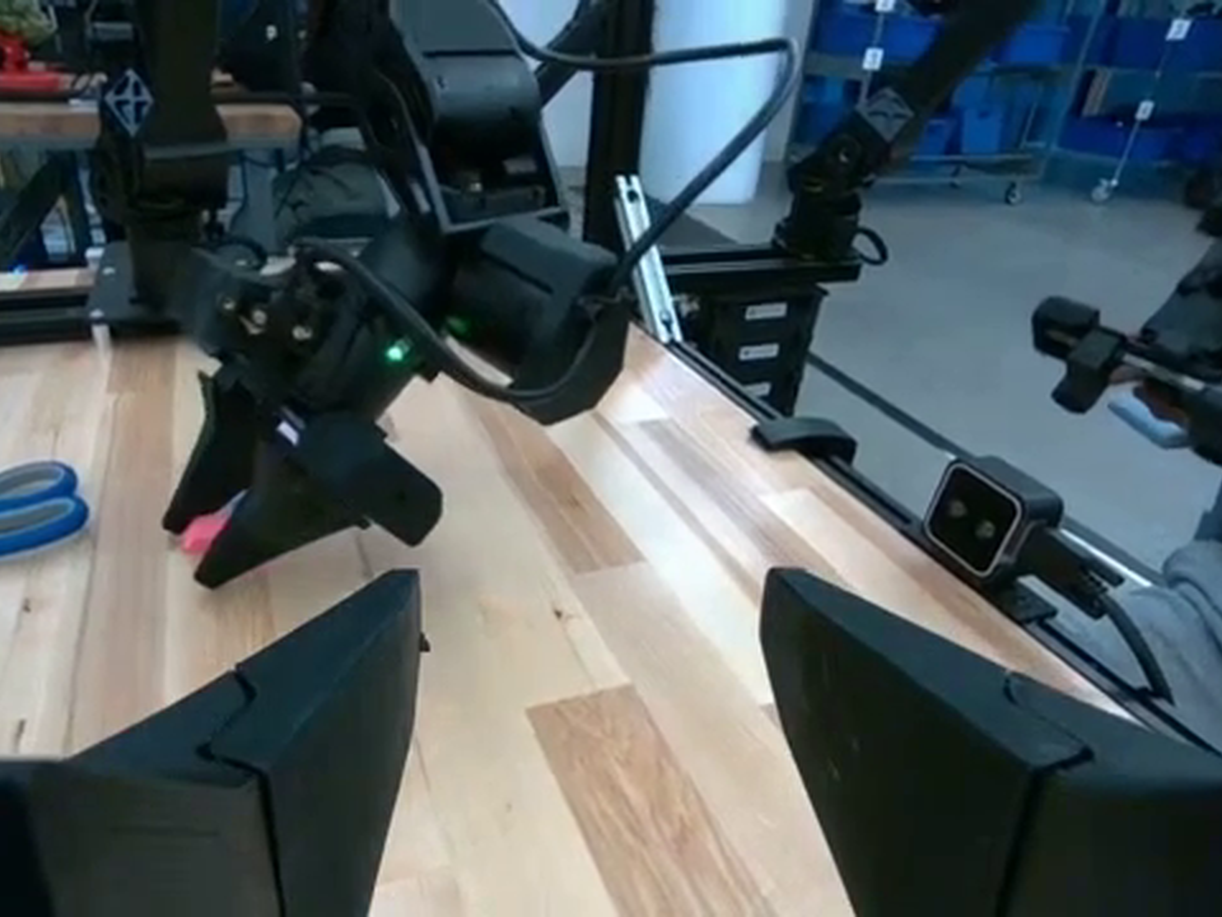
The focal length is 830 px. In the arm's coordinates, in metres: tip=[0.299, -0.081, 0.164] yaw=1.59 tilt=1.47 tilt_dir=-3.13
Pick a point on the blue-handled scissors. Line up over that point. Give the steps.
Blue-handled scissors: pixel (16, 513)
Spot straight below the gripper: below the picture
Gap right in the picture ≈ -0.255 m
Gap up in the picture ≈ 0.260 m
Picture right, in the arm's axes = (cos(yaw), sin(yaw)) = (cos(1.59), sin(1.59)) = (-0.019, 1.000)
Picture up, in the arm's axes = (-sin(yaw), cos(yaw)) = (-1.000, -0.019)
Move = gap right · picture right + gap up · picture up = -0.255 · (-0.019, 1.000) + 0.260 · (-1.000, -0.019) = (-0.255, -0.260) m
Goal = tip + move = (0.299, -0.081) + (-0.255, -0.260) = (0.044, -0.341) m
Distance to move = √((-0.255)² + (-0.260)²) = 0.364 m
Already lined up (within 0.02 m)? 0.364 ≥ 0.02, so no
